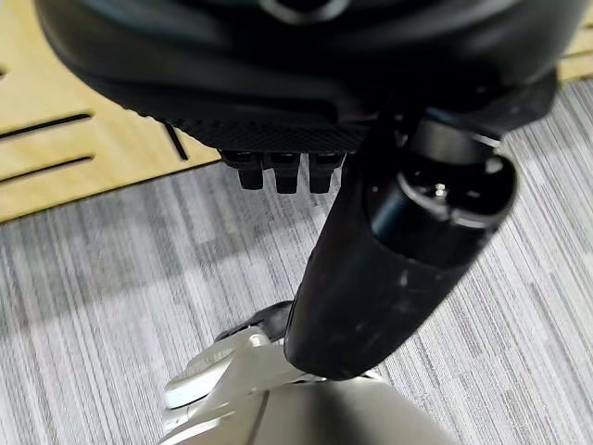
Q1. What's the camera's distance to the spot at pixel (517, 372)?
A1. About 66.3 centimetres from the camera.

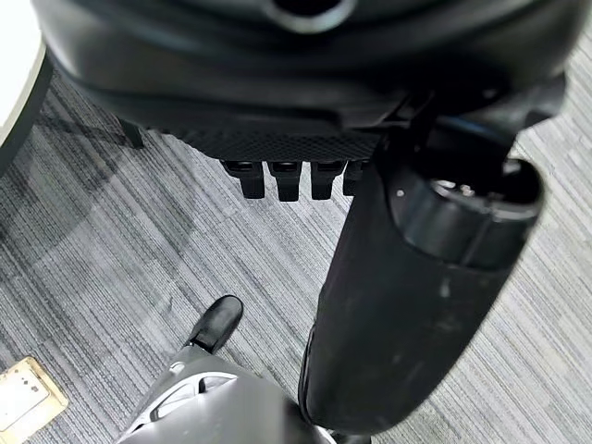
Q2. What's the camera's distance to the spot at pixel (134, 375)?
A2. About 52.6 centimetres from the camera.

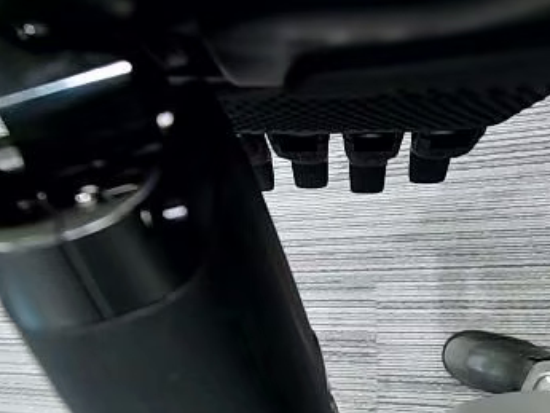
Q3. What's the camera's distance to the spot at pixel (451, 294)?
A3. About 57.5 centimetres from the camera.

